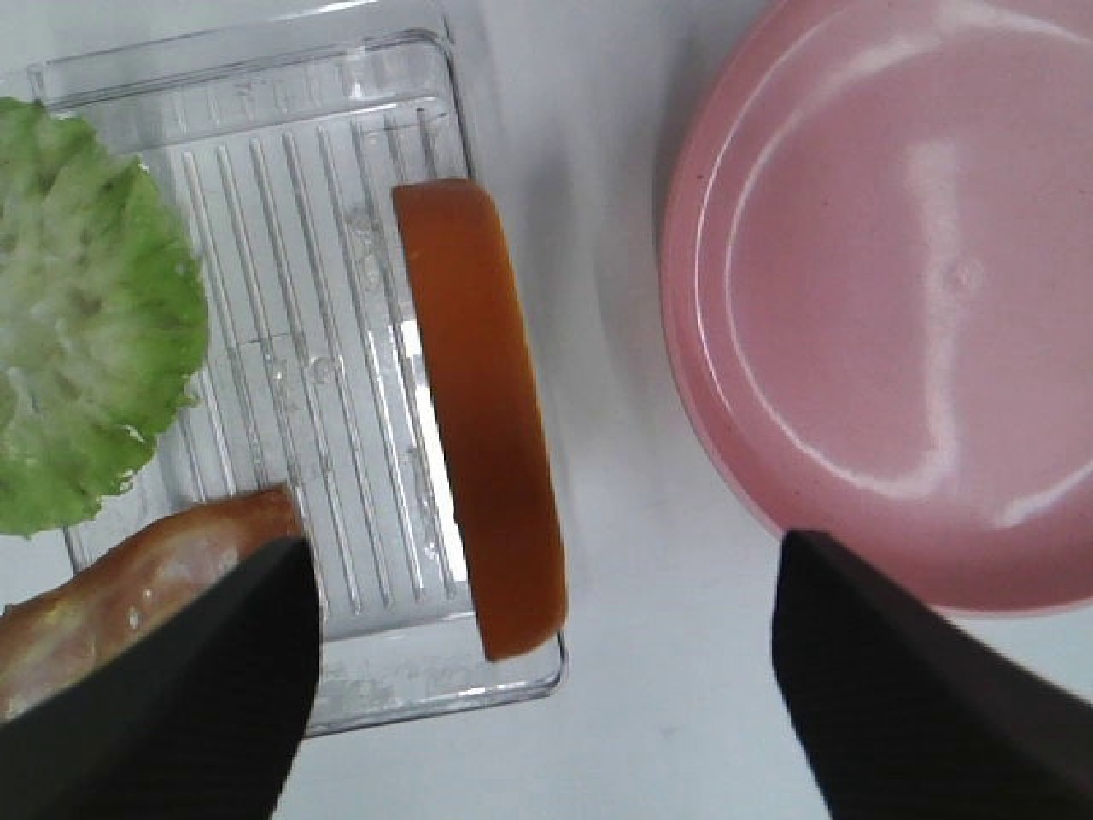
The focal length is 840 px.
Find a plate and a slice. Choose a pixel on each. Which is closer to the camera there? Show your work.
Plate: at (878, 238), depth: about 27.3 cm
Slice: at (453, 238), depth: about 14.9 cm
Comparison: 14.9 < 27.3
Closer: slice
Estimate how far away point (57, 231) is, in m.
0.234
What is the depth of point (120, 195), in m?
0.252
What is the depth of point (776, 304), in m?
0.275
